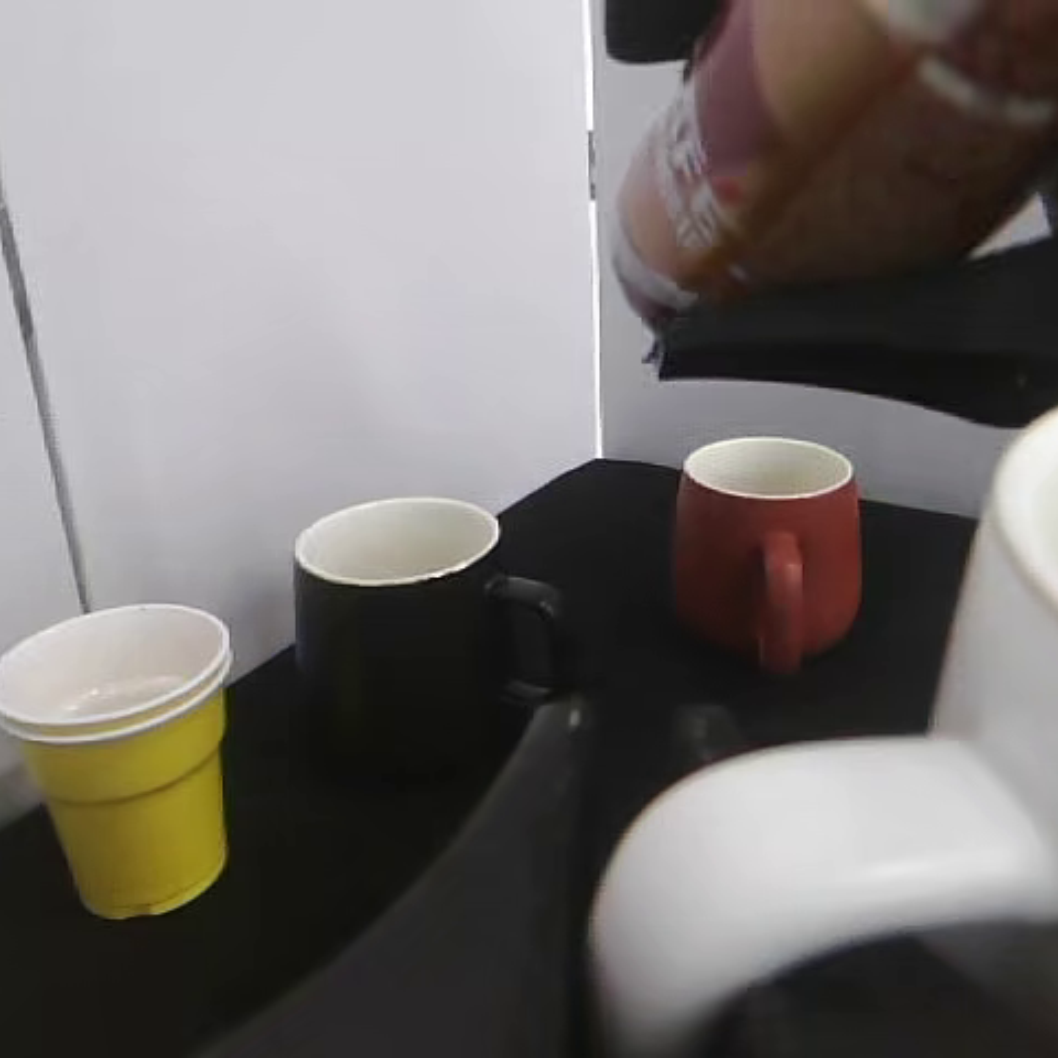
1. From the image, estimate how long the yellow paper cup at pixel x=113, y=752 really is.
10.1cm.
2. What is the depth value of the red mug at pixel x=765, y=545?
46.1cm.
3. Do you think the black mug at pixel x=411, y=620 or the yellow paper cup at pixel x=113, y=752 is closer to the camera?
The yellow paper cup.
